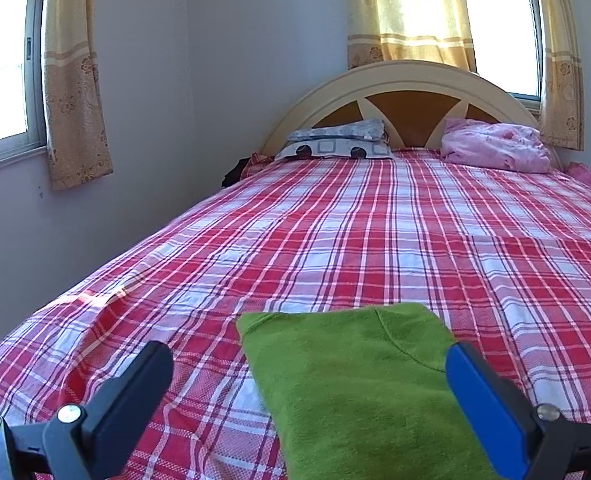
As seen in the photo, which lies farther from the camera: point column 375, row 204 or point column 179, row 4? Point column 179, row 4
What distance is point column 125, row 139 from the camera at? 4.4 ft
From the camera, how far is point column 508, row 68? 5.0 ft
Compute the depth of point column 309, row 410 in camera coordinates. 0.8 ft
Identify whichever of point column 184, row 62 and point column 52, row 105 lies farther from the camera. Point column 184, row 62
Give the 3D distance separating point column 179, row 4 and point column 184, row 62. 1.4 ft
